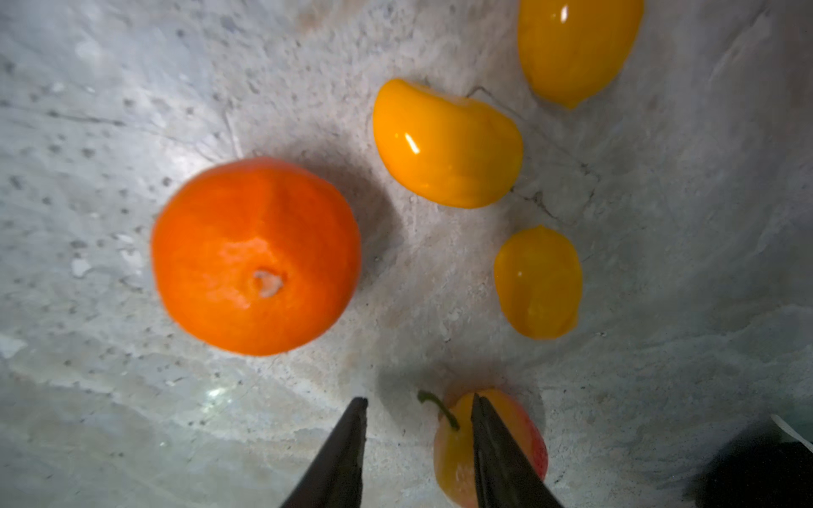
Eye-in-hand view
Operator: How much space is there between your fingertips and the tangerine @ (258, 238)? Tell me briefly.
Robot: Looks like 0.073 m.
